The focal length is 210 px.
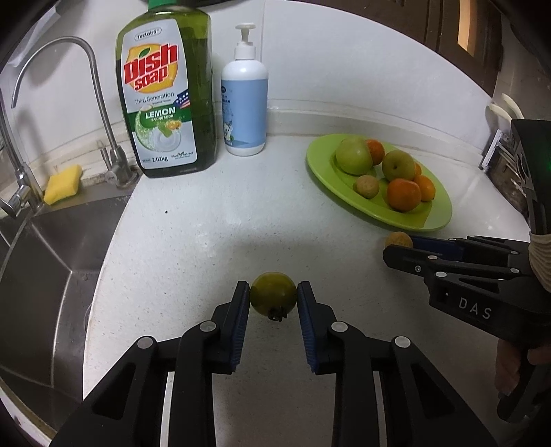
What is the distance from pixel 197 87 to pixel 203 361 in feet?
0.777

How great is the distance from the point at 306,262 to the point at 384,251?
0.066m

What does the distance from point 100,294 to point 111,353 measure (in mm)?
57

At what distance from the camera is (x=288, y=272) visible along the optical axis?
0.547 ft

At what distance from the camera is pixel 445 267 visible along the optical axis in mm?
92

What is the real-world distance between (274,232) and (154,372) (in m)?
0.155

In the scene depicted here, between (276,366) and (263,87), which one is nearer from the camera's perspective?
(276,366)

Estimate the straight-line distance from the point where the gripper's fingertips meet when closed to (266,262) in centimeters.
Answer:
4.3

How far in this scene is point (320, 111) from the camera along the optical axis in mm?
324

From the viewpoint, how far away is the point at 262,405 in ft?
0.326

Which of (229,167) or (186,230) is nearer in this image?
(186,230)

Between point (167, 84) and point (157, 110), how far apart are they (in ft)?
0.106

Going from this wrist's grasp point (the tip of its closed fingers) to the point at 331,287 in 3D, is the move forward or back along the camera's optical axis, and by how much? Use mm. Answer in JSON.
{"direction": "forward", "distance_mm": 28}

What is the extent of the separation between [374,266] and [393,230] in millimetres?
60

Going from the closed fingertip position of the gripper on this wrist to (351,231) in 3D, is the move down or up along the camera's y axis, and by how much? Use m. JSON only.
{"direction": "up", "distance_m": 0.037}

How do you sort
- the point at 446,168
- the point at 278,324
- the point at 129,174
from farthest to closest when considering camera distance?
1. the point at 446,168
2. the point at 129,174
3. the point at 278,324

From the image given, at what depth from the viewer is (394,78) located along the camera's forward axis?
26.9 cm

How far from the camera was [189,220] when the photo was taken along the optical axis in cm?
19.9

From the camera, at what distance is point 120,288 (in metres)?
0.143

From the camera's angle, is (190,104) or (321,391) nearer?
(321,391)

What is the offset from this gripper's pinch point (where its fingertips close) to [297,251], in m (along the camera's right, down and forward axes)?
(0.022, -0.019, 0.050)

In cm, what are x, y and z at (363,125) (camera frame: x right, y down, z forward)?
(17.2, -20.5, 33.7)

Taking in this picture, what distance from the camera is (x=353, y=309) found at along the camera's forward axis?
0.479ft

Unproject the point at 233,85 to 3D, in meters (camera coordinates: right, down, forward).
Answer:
(-0.046, -0.174, 0.201)

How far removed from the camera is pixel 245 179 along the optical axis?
246mm

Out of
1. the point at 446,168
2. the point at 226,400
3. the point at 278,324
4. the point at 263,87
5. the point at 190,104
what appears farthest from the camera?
the point at 446,168

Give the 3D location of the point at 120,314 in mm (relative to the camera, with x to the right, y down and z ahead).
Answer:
(-123, 65, 128)
